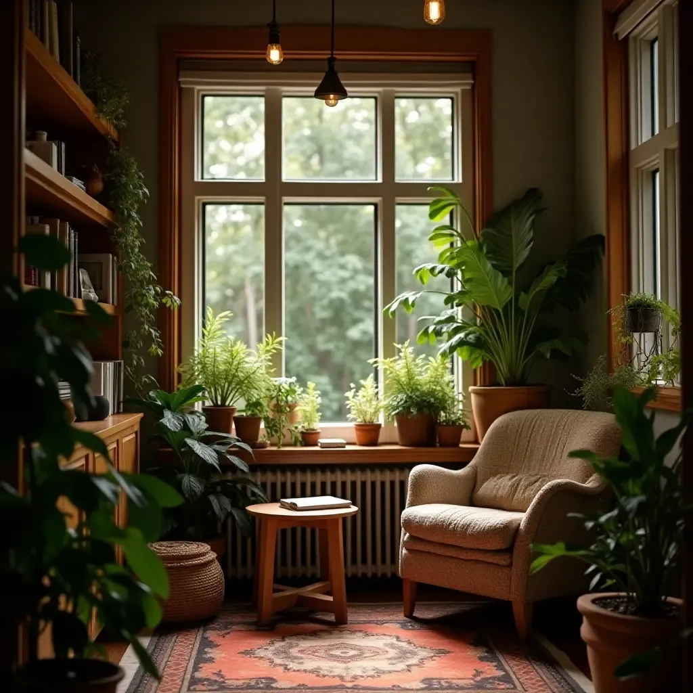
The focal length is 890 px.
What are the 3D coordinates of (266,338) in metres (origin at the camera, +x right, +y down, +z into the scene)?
(-0.46, -0.04, 5.06)

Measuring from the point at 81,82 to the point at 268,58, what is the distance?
0.93 meters

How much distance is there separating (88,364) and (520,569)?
90.5 inches

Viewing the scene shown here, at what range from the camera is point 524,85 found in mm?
5164

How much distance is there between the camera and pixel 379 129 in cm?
521

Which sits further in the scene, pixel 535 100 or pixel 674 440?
pixel 535 100

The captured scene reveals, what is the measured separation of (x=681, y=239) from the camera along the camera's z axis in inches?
103

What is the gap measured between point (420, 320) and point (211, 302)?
4.02ft

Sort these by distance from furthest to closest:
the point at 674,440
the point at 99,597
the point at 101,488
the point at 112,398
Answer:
the point at 112,398
the point at 99,597
the point at 674,440
the point at 101,488

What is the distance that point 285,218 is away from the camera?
5.23 m

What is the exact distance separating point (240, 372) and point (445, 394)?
3.71 ft

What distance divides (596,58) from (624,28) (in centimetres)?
32

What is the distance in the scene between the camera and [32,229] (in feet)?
11.8

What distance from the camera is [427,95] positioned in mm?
5254

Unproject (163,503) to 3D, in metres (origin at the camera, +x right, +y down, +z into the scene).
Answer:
(-0.49, 0.42, 2.39)

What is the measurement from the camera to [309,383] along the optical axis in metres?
4.99

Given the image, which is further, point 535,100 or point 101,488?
point 535,100

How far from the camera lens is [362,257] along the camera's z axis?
526cm

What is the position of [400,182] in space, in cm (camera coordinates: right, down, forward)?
(31, -96, 518)

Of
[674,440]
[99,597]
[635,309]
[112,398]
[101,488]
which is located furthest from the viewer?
[112,398]

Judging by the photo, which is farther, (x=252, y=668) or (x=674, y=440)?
(x=252, y=668)

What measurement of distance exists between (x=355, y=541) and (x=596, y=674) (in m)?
2.27

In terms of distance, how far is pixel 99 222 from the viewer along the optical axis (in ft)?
14.6
